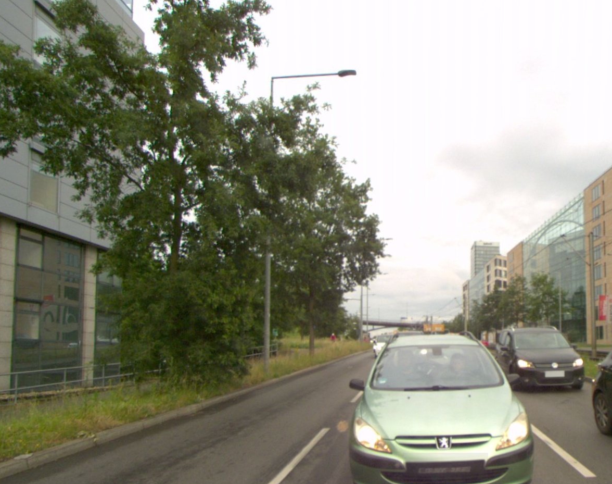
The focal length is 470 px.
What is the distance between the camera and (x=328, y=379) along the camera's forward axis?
55.8 ft

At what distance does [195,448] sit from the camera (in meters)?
7.34

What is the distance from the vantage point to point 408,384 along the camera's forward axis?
18.5ft

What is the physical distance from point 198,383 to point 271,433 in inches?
227

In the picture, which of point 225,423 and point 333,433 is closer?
point 333,433

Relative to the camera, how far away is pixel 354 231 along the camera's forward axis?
1185 inches

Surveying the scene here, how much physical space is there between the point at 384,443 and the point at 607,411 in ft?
12.7

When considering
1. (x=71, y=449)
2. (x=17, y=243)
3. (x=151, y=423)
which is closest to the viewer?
(x=71, y=449)

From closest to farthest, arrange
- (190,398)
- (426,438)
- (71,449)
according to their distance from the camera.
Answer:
(426,438) → (71,449) → (190,398)

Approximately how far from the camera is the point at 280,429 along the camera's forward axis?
334 inches

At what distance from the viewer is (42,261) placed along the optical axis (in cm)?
2617

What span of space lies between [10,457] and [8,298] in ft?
63.4

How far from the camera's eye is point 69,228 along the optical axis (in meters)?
27.1

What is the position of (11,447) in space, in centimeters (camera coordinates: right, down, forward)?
(-388, 285, 714)

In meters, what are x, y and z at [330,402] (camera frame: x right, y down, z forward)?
(0.64, 3.92, 11.37)

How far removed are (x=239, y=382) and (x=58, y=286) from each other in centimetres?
1568

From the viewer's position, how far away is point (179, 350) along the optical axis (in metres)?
12.4

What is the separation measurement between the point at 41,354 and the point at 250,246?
649 inches

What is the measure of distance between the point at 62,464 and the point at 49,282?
21409 millimetres

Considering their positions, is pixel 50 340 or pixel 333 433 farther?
pixel 50 340

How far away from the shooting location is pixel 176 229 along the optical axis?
45.8 feet

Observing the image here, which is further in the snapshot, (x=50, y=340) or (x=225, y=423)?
(x=50, y=340)

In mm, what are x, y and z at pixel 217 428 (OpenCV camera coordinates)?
(-1550, 3428, 8835)
